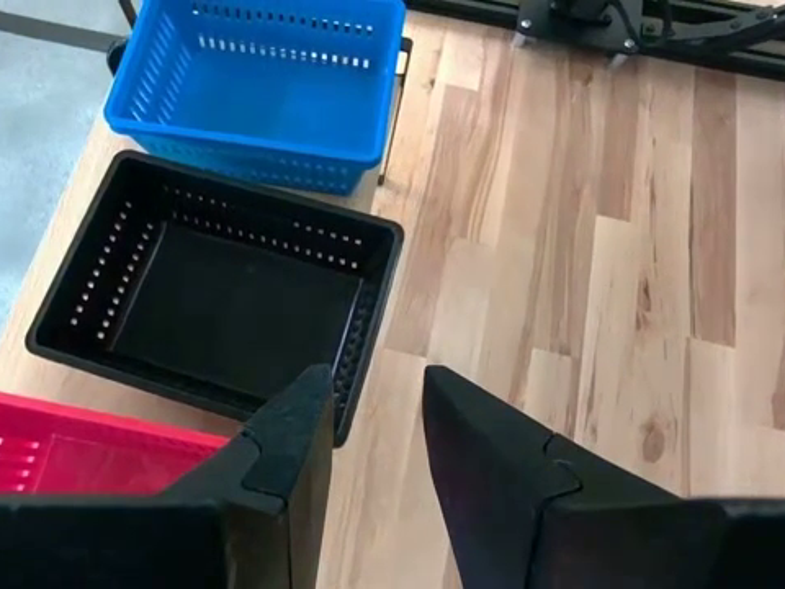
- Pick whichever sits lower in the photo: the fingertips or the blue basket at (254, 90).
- the fingertips
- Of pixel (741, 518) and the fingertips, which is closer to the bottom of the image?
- pixel (741, 518)
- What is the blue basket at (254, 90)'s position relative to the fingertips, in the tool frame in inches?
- left by 2.7 inches, up by 2.6 inches, forward by 11.1 inches
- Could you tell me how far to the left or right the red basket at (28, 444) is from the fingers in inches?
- left by 6.5 inches
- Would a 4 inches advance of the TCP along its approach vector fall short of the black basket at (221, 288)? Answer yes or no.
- yes
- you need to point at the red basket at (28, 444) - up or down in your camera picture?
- down
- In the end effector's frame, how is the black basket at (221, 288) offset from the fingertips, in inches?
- left by 3.1 inches, down by 1.7 inches, forward by 7.5 inches
